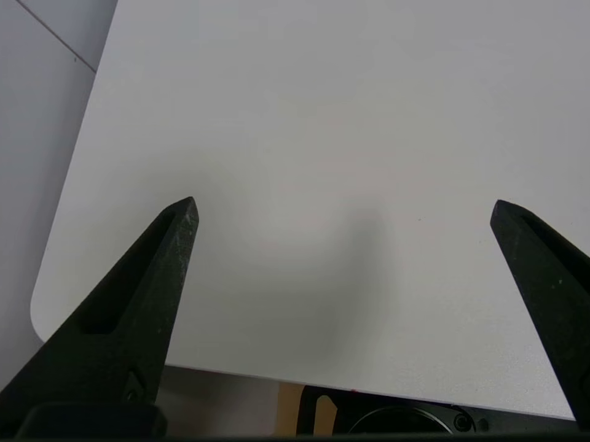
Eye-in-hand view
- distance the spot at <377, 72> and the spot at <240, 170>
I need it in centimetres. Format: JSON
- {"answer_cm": 10.4}
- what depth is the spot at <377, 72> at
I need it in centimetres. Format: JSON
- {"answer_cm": 24.4}
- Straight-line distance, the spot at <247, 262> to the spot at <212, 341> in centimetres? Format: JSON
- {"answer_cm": 4.7}
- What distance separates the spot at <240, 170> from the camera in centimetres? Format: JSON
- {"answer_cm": 24.5}
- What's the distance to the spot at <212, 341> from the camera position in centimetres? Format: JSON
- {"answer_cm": 21.8}
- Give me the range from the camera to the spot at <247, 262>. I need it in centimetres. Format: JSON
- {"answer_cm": 22.7}
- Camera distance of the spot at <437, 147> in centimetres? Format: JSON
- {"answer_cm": 22.2}
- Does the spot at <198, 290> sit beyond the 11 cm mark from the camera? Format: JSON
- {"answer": true}
